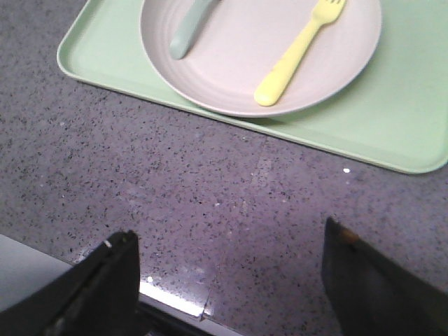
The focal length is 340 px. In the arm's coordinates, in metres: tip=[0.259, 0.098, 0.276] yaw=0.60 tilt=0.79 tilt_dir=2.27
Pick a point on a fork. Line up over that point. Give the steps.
Fork: at (325, 12)
Going straight down, the gripper lands at: (252, 288)
Error right in the picture ≈ 0.086 m
Error up in the picture ≈ 0.253 m
Picture right, in the arm's axes = (cos(yaw), sin(yaw)) = (cos(0.60), sin(0.60)) = (0.825, 0.565)
Picture up, in the arm's axes = (-sin(yaw), cos(yaw)) = (-0.565, 0.825)
Move = error right × picture right + error up × picture up = 0.086 × (0.825, 0.565) + 0.253 × (-0.565, 0.825) = (-0.072, 0.257) m
Goal = tip + move = (0.259, 0.098) + (-0.072, 0.257) = (0.187, 0.355) m
Distance to move = √((-0.072)² + 0.257²) = 0.267 m
Lined up before the move (within 0.02 m)? 0.267 ≥ 0.02, so no
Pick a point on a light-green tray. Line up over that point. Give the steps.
Light-green tray: at (386, 122)
Going straight down, the gripper lands at: (252, 288)
Error right in the picture ≈ 0.122 m
Error up in the picture ≈ 0.130 m
Picture right, in the arm's axes = (cos(yaw), sin(yaw)) = (cos(0.60), sin(0.60)) = (0.825, 0.565)
Picture up, in the arm's axes = (-sin(yaw), cos(yaw)) = (-0.565, 0.825)
Move = error right × picture right + error up × picture up = 0.122 × (0.825, 0.565) + 0.130 × (-0.565, 0.825) = (0.027, 0.176) m
Goal = tip + move = (0.259, 0.098) + (0.027, 0.176) = (0.286, 0.274) m
Distance to move = √(0.027² + 0.176²) = 0.178 m
Lined up before the move (within 0.02 m)? 0.178 ≥ 0.02, so no
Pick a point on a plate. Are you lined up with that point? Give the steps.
Plate: at (246, 35)
Going straight down, the gripper lands at: (252, 288)
Error right in the picture ≈ 0.007 m
Error up in the picture ≈ 0.237 m
Picture right, in the arm's axes = (cos(yaw), sin(yaw)) = (cos(0.60), sin(0.60)) = (0.825, 0.565)
Picture up, in the arm's axes = (-sin(yaw), cos(yaw)) = (-0.565, 0.825)
Move = error right × picture right + error up × picture up = 0.007 × (0.825, 0.565) + 0.237 × (-0.565, 0.825) = (-0.128, 0.199) m
Goal = tip + move = (0.259, 0.098) + (-0.128, 0.199) = (0.131, 0.297) m
Distance to move = √((-0.128)² + 0.199²) = 0.237 m
Lined up (within 0.02 m)? 0.237 ≥ 0.02, so no
